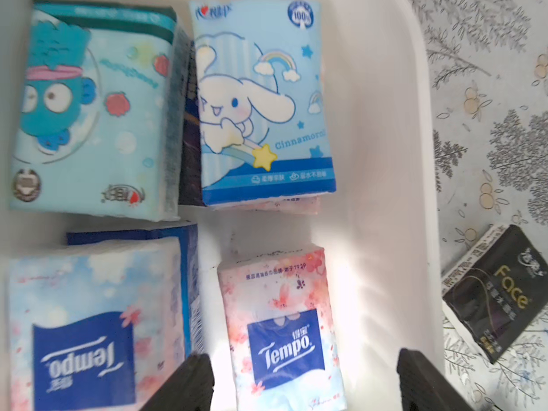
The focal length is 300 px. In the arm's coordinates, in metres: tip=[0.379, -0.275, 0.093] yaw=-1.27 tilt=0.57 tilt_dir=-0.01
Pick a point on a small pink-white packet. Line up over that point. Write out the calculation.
Small pink-white packet: pixel (283, 342)
Going straight down, the gripper lands at: (281, 319)
Offset right in the picture ≈ 0.001 m
Offset up in the picture ≈ -0.010 m
Picture right, in the arm's axes = (cos(yaw), sin(yaw)) = (cos(-1.27), sin(-1.27)) = (0.296, -0.955)
Picture up, in the arm's axes = (-sin(yaw), cos(yaw)) = (0.955, 0.296)
Move = offset right × picture right + offset up × picture up = 0.001 × (0.296, -0.955) + (-0.010) × (0.955, 0.296) = (-0.009, -0.004) m
Goal = tip + move = (0.379, -0.275) + (-0.009, -0.004) = (0.370, -0.279) m
Length of the move = √((-0.009)² + (-0.004)²) = 0.010 m
Lined up to begin with (within 0.02 m)? 0.010 < 0.02, so yes
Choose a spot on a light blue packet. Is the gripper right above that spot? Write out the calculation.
Light blue packet: pixel (260, 101)
Going straight down, the gripper lands at: (281, 319)
Offset right in the picture ≈ -0.012 m
Offset up in the picture ≈ 0.082 m
Picture right, in the arm's axes = (cos(yaw), sin(yaw)) = (cos(-1.27), sin(-1.27)) = (0.296, -0.955)
Picture up, in the arm's axes = (-sin(yaw), cos(yaw)) = (0.955, 0.296)
Move = offset right × picture right + offset up × picture up = -0.012 × (0.296, -0.955) + 0.082 × (0.955, 0.296) = (0.075, 0.036) m
Goal = tip + move = (0.379, -0.275) + (0.075, 0.036) = (0.454, -0.239) m
Length of the move = √(0.075² + 0.036²) = 0.083 m
Lined up (within 0.02 m)? 0.083 ≥ 0.02, so no
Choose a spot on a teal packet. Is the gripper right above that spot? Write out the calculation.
Teal packet: pixel (90, 111)
Going straight down, the gripper lands at: (281, 319)
Offset right in the picture ≈ -0.069 m
Offset up in the picture ≈ 0.077 m
Picture right, in the arm's axes = (cos(yaw), sin(yaw)) = (cos(-1.27), sin(-1.27)) = (0.296, -0.955)
Picture up, in the arm's axes = (-sin(yaw), cos(yaw)) = (0.955, 0.296)
Move = offset right × picture right + offset up × picture up = -0.069 × (0.296, -0.955) + 0.077 × (0.955, 0.296) = (0.053, 0.089) m
Goal = tip + move = (0.379, -0.275) + (0.053, 0.089) = (0.432, -0.186) m
Length of the move = √(0.053² + 0.089²) = 0.104 m
Lined up (within 0.02 m)? 0.104 ≥ 0.02, so no
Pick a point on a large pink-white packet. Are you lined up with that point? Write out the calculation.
Large pink-white packet: pixel (84, 342)
Going straight down, the gripper lands at: (281, 319)
Offset right in the picture ≈ -0.070 m
Offset up in the picture ≈ 0.005 m, after correcting for the viewing angle (in raw pixels, the point is below the landing spot)
Picture right, in the arm's axes = (cos(yaw), sin(yaw)) = (cos(-1.27), sin(-1.27)) = (0.296, -0.955)
Picture up, in the arm's axes = (-sin(yaw), cos(yaw)) = (0.955, 0.296)
Move = offset right × picture right + offset up × picture up = -0.070 × (0.296, -0.955) + 0.005 × (0.955, 0.296) = (-0.016, 0.068) m
Goal = tip + move = (0.379, -0.275) + (-0.016, 0.068) = (0.363, -0.207) m
Length of the move = √((-0.016)² + 0.068²) = 0.070 m
Lined up (within 0.02 m)? 0.070 ≥ 0.02, so no
